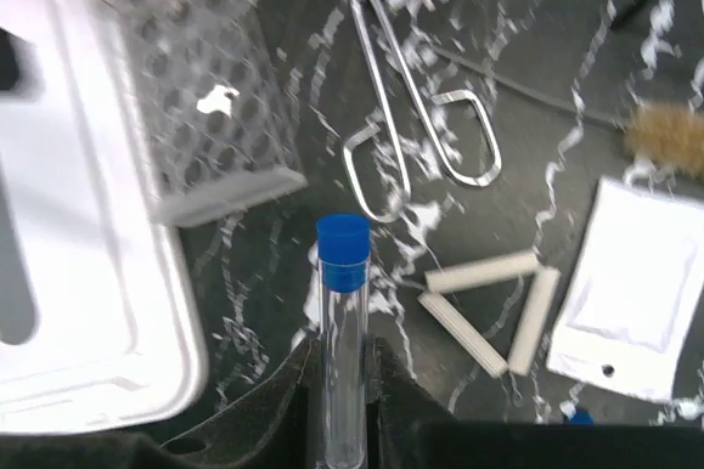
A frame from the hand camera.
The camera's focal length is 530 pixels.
In a horizontally flipped, selfie-style version of this photo, is the white pouch at (654, 231) on the left or right?
Answer: Left.
If you number the objects in this photo along a horizontal line so that the blue-capped tube at (342, 229) gets a larger number than the long thin metal scissors at (478, 178), do you start counting from the left or right?
Answer: Right.
Stretching a string straight from the camera to each, which of the long thin metal scissors at (478, 178) or the blue-capped tube at (342, 229) needs less string?
Answer: The blue-capped tube.
Suppose the image is mirrored across its vertical midline. Is the long thin metal scissors at (478, 178) then right or left of centre?
Answer: Left.
Would the white pouch at (654, 231) be on the left or right hand side of a person facing the camera head-on?
Answer: Left.
